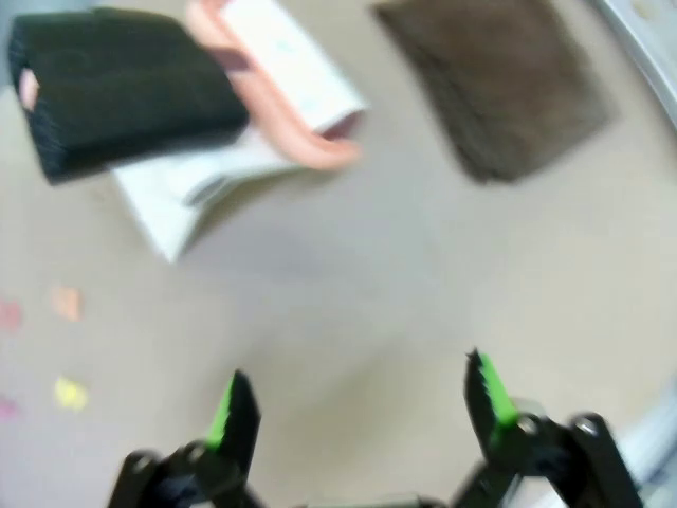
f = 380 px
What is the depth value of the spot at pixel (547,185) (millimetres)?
257 mm

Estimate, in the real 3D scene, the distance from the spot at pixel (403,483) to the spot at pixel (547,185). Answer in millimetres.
247 mm

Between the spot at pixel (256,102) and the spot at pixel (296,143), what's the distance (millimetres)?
30 mm

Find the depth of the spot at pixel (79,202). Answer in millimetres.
229 mm

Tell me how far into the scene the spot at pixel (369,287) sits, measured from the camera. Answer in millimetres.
247 mm

